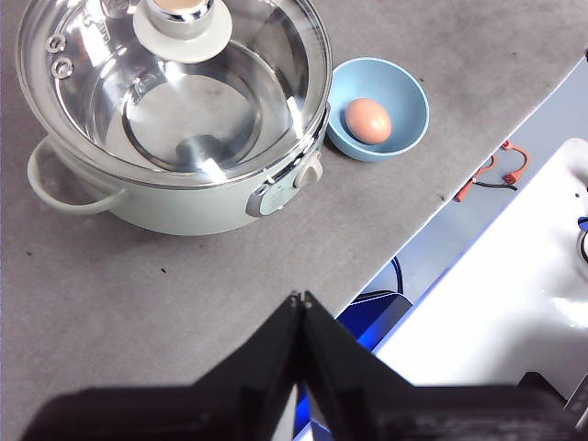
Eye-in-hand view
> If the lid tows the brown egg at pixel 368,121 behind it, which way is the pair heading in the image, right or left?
Left
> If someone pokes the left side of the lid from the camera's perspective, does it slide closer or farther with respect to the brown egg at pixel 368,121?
Closer
